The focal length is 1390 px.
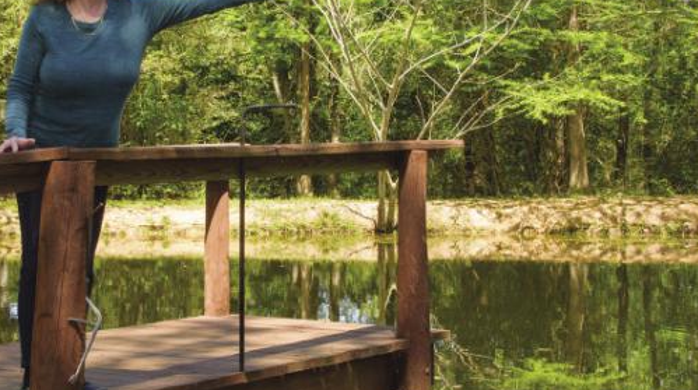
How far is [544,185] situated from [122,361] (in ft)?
65.9

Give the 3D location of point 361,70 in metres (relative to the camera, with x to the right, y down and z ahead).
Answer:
(0.18, -1.79, 19.99)

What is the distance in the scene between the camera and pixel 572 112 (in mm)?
20788

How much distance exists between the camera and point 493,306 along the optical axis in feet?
36.4

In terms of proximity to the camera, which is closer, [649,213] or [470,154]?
[649,213]

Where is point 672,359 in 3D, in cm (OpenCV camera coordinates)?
(196, 100, 840)

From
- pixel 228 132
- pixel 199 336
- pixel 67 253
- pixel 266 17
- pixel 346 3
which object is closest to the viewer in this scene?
pixel 67 253

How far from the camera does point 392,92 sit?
673 inches

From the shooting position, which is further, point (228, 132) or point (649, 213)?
point (228, 132)

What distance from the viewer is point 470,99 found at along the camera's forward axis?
23761 mm

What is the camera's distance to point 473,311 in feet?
35.5

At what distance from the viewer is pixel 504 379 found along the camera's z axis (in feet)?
25.1

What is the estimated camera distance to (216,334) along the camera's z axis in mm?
6871

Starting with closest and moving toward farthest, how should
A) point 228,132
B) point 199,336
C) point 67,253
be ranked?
point 67,253 < point 199,336 < point 228,132

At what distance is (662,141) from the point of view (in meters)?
25.4

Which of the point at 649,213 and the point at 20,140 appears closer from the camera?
the point at 20,140

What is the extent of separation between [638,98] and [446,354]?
16691 mm

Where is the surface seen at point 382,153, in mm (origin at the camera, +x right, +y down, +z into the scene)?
(157, -196, 6480)

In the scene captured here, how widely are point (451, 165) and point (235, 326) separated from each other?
19.4 metres

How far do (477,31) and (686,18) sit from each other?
284cm

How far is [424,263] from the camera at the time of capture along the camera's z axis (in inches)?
262

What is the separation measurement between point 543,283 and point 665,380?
5.52 m

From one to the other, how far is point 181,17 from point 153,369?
4.85 ft
